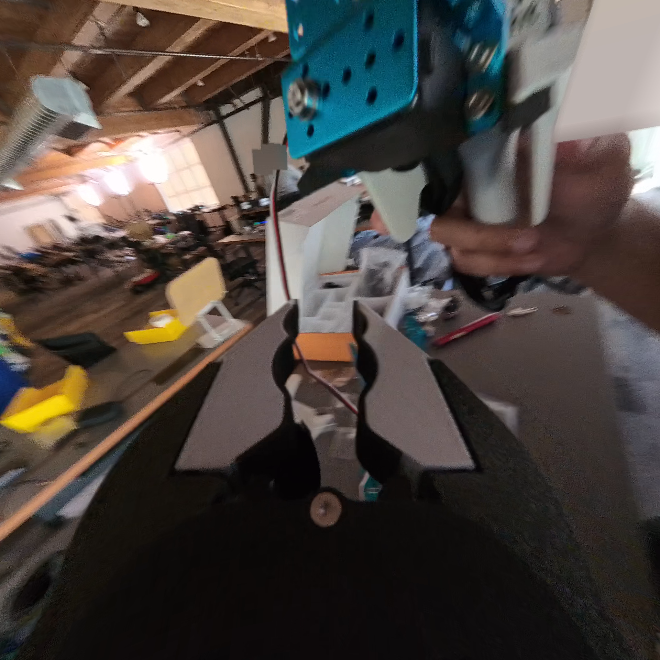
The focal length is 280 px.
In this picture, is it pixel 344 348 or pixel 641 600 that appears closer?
pixel 641 600

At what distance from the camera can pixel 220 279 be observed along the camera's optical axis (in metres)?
1.475

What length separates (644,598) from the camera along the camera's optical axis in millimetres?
266

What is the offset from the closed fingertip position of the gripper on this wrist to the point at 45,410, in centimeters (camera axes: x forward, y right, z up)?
(104.0, -122.7, -36.0)

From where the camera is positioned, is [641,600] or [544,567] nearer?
[544,567]

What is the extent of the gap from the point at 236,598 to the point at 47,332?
704.5cm

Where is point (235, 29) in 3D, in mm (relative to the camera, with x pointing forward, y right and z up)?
(4388, -1490, 4758)

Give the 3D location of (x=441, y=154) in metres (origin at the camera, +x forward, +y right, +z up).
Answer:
(0.147, 0.059, 0.093)

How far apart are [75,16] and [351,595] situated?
5138 millimetres

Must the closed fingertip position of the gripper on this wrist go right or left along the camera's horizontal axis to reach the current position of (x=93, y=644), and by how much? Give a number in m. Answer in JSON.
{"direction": "left", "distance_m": 0.032}

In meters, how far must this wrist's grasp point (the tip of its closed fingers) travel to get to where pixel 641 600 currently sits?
0.420

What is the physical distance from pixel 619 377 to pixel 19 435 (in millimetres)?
3035

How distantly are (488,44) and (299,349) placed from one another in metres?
0.638

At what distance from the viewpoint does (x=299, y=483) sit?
423 millimetres

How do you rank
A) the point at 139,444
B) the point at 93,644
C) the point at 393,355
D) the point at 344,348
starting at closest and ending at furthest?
the point at 93,644, the point at 139,444, the point at 393,355, the point at 344,348

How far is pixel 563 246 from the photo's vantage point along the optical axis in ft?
0.596

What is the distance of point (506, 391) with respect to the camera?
0.483 metres

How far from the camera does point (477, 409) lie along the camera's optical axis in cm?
7.6

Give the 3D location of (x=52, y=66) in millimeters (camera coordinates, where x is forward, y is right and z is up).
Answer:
(3555, -3564, 3383)

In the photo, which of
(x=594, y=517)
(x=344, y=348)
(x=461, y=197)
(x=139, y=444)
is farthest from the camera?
(x=344, y=348)

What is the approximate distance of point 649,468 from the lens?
1214mm

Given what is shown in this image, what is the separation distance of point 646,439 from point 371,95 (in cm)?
201.7

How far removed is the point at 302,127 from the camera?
0.261ft

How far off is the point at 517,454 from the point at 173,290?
1346 millimetres

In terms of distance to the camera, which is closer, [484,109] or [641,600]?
[484,109]

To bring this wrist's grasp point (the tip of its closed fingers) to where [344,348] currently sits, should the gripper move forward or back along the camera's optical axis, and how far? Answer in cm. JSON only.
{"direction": "forward", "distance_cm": 47.6}

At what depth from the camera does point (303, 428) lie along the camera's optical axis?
20.43 inches
